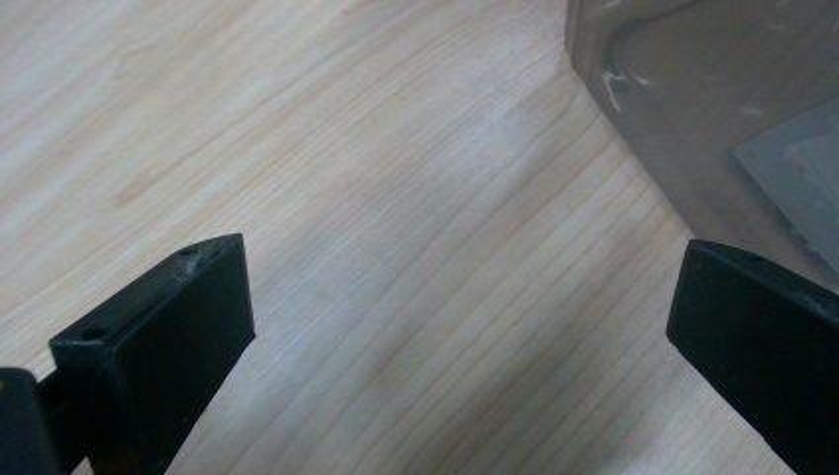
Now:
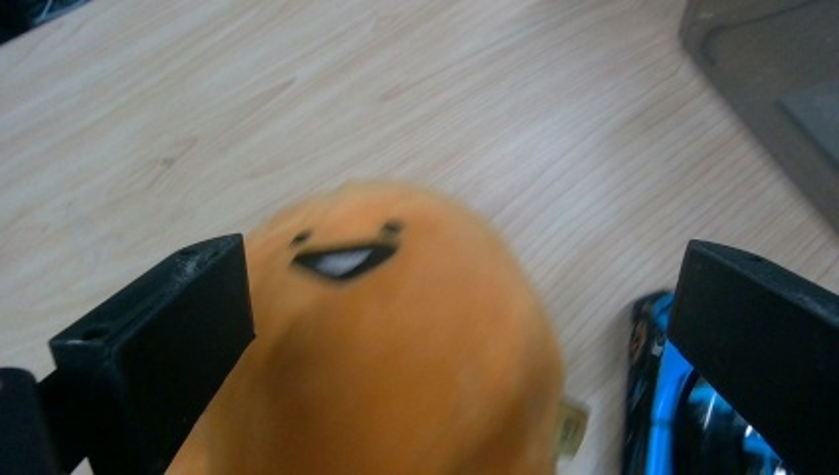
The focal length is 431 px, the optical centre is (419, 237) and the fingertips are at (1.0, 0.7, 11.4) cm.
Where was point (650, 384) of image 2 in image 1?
out of view
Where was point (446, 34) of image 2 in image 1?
[221, 73]
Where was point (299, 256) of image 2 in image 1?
out of view
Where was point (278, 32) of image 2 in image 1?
out of view
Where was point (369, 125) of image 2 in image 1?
[97, 252]
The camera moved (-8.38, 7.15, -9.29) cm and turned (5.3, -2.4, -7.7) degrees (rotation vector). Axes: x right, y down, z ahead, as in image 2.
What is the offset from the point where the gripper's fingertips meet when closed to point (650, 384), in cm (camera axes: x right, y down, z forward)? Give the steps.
Same point in image 1: out of view, so can't triangulate
Depth by eye ≈ 16.0 cm
Right of the camera = (x − centre x) × depth ÷ focal length = (650 − 419) × 16.0 ÷ 431 = 8.6 cm
Down from the camera = (y − centre y) × depth ÷ focal length = (384 − 237) × 16.0 ÷ 431 = 5.5 cm
Offset = (right, down, depth) − fingertips = (8.6, 5.5, 16.0) − (1.0, 0.7, 11.4) = (7.6, 4.8, 4.6) cm
Would the fingertips close on that exact spot? no
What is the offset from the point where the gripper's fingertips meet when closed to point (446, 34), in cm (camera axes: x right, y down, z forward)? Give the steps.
Same point in image 1: (221, 73)
Lens distortion: small
Without the rotation = (221, 73) rotated by (-5.3, 2.4, 7.7) degrees = (268, 97)
Shift in x = 268 − 446 = -178 px
Pixels from centre = 268 − 419 = -151 px
Depth = (focal length × move right − pixels from centre × move ahead) ÷ shift = (431 × (-8.38) − (-151) × (-9.29)) ÷ (-178) = (-3611.78 − 1402.79) ÷ (-178) = -5014.57 ÷ (-178) = 28.2 cm
Right of the camera = (x − centre x) × depth ÷ focal length = (446 − 419) × 28.2 ÷ 431 = 1.8 cm
Down from the camera = (y − centre y) × depth ÷ focal length = (34 − 237) × 28.2 ÷ 431 = -13.3 cm
Offset = (right, down, depth) − fingertips = (1.8, -13.3, 28.2) − (1.0, 0.7, 11.4) = (0.8, -14.0, 16.8) cm
Would the fingertips close on that exact spot? no
